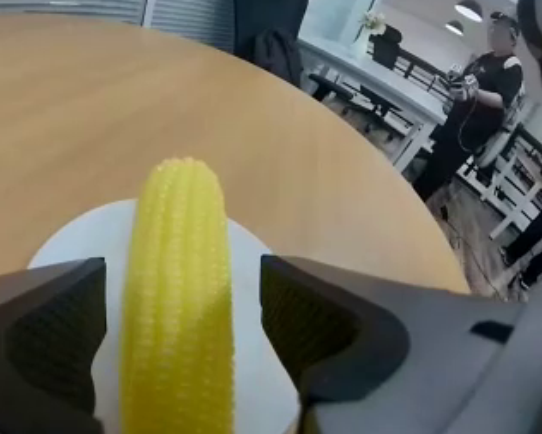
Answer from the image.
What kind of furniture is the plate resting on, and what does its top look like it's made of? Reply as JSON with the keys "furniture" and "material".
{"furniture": "table", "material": "light wood"}

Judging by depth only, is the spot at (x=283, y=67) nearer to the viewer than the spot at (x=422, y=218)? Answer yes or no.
No.

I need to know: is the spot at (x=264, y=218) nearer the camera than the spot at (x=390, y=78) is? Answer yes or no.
Yes.

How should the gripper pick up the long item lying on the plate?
Close the two fingers gently on its long sides near the middle, then lift it straight up without catching the plate.

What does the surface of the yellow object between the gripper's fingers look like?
It is covered in lengthwise rows of small, bumpy kernels.

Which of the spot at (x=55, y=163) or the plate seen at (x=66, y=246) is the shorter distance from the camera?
The plate seen at (x=66, y=246).

